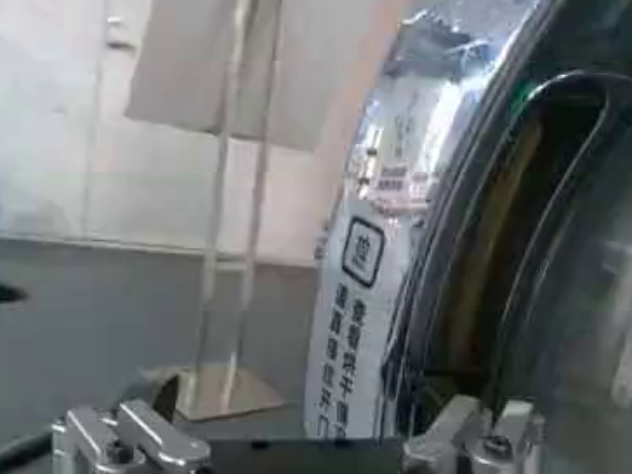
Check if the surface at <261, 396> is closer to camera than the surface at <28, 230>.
yes
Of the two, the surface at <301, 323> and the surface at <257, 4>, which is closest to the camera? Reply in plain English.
The surface at <257, 4> is closest.
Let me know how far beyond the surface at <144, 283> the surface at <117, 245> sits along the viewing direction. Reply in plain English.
The gap is 2.2 ft.
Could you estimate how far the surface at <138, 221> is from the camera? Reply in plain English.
The surface at <138, 221> sits about 10.7 ft away.
